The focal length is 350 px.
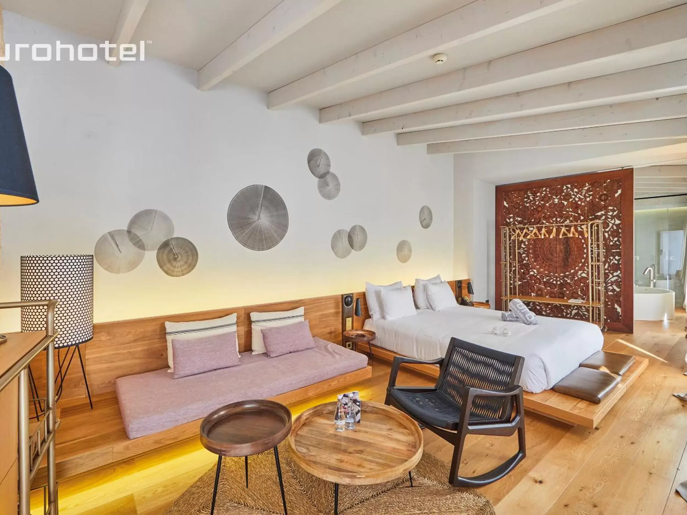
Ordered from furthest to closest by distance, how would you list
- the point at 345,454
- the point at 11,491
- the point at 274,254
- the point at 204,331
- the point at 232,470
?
the point at 274,254 > the point at 204,331 > the point at 232,470 > the point at 345,454 > the point at 11,491

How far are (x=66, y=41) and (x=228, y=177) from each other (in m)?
1.64

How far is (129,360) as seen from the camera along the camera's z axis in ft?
9.60

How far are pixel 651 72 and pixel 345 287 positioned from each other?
145 inches

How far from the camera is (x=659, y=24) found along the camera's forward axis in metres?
2.42

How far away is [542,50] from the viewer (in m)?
2.86

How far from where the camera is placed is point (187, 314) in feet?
10.6

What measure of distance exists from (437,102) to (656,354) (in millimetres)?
4372

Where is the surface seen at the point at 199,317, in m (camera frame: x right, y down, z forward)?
(-1.39, 0.58, 3.31)

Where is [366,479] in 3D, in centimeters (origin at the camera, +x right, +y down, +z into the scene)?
(10, 103, 163)

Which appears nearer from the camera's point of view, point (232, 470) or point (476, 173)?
point (232, 470)

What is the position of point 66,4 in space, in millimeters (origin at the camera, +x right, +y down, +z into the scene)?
(-1978, -1807, 2412)

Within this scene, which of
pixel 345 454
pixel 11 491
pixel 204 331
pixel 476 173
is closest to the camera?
pixel 11 491

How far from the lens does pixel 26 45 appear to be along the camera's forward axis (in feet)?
8.48

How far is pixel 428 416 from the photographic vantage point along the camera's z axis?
7.58ft

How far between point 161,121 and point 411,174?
3.78 meters

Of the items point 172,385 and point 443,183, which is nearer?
point 172,385

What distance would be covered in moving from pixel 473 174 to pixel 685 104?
9.48 feet

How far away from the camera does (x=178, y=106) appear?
3321 mm

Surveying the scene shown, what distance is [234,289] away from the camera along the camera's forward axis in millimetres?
3690

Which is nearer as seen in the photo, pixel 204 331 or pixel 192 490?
pixel 192 490

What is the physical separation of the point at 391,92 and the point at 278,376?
3104 millimetres

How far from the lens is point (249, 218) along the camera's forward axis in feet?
12.4
